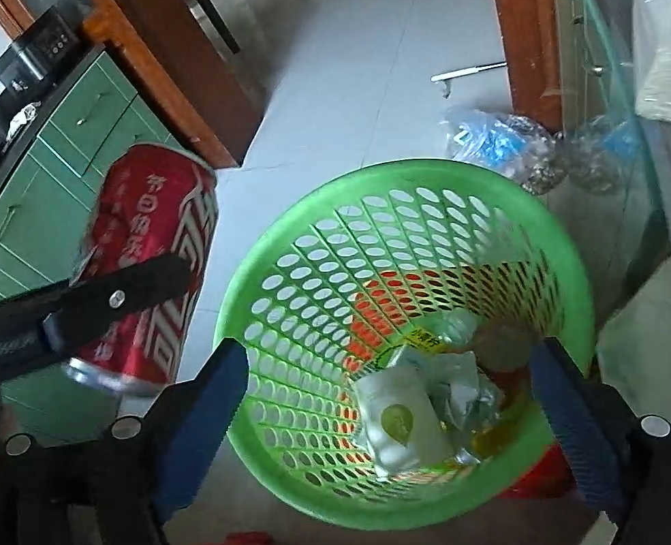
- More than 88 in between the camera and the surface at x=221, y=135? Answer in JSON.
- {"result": false}
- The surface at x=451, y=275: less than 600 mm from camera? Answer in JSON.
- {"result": true}
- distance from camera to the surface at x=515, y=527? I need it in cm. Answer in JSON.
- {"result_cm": 68.7}
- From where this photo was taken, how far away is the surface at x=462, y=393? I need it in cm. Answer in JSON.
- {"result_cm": 30.3}
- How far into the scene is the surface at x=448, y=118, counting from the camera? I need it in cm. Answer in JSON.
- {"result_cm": 115.8}
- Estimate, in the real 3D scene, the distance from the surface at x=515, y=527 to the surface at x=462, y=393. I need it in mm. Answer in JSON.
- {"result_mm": 637}
